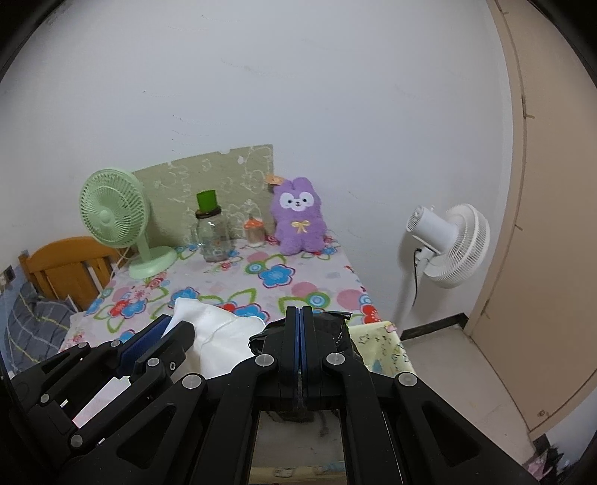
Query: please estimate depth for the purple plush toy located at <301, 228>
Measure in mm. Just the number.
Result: 584
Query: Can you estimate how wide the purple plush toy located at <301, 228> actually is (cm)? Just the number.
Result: 12.4
